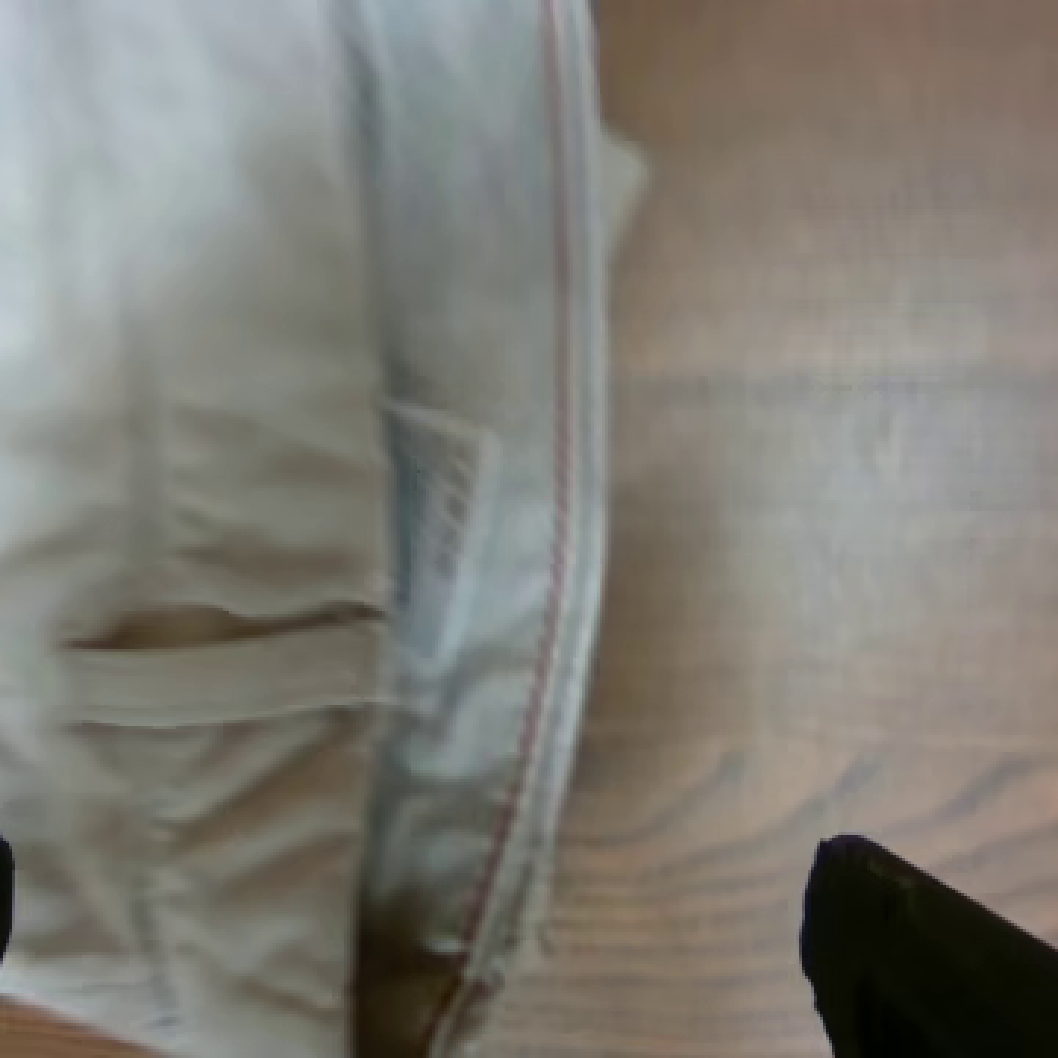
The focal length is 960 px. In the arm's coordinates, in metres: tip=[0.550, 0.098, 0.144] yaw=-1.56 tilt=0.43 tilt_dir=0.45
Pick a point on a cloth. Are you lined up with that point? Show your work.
Cloth: at (36, 368)
Going straight down, the gripper lands at: (468, 741)
Gap right in the image: about -0.072 m
Gap up in the image: about 0.055 m
Image right, in the arm's axes = (cos(yaw), sin(yaw)) = (cos(-1.56), sin(-1.56)) = (0.011, -1.000)
Image up, in the arm's axes = (-sin(yaw), cos(yaw)) = (1.000, 0.011)
Move = gap right * image right + gap up * image up = -0.072 * (0.011, -1.000) + 0.055 * (1.000, 0.011) = (0.054, 0.073) m
Target = tip + move = (0.550, 0.098) + (0.054, 0.073) = (0.604, 0.171) m
Length of the move = sqrt(0.054^2 + 0.073^2) = 0.091 m
Lined up (within 0.02 m)? 0.091 >= 0.02, so no
